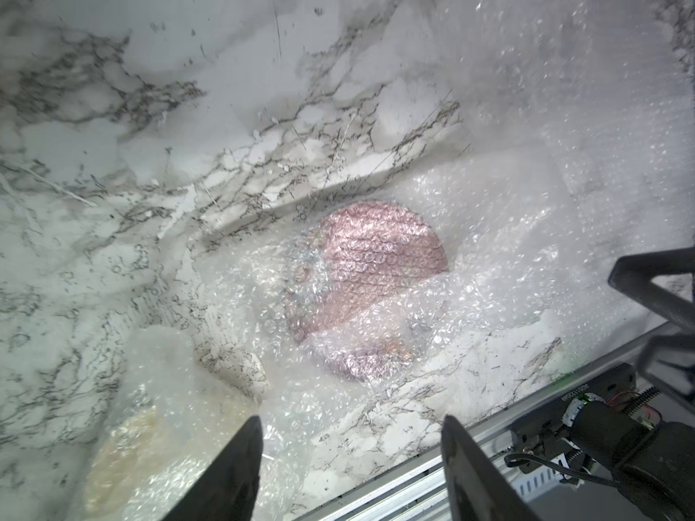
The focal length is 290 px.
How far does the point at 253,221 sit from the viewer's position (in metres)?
0.25

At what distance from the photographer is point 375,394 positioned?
0.30 metres

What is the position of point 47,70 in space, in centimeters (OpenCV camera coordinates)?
(-20.3, -12.0, 19.8)

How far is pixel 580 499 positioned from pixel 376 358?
395 millimetres

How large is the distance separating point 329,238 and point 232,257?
8.6cm

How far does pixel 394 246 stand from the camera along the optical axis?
0.28 meters

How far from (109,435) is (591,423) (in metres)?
0.48

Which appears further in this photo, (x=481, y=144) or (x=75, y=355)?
(x=481, y=144)

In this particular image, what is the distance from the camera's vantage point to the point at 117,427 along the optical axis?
21.5 cm

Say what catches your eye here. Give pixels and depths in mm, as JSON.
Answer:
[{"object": "cream plate", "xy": [132, 450], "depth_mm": 219}, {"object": "dark red plate", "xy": [370, 280], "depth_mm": 282}]

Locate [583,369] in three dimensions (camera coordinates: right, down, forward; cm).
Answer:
(30.5, 13.3, 37.7)

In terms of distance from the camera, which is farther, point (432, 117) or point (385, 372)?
point (385, 372)

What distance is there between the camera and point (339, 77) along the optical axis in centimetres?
25.1

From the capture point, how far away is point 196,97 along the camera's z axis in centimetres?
22.5

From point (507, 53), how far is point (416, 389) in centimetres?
33.2

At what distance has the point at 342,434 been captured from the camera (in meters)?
0.30

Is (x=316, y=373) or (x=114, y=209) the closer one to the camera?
(x=114, y=209)

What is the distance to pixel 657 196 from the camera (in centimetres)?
37.4
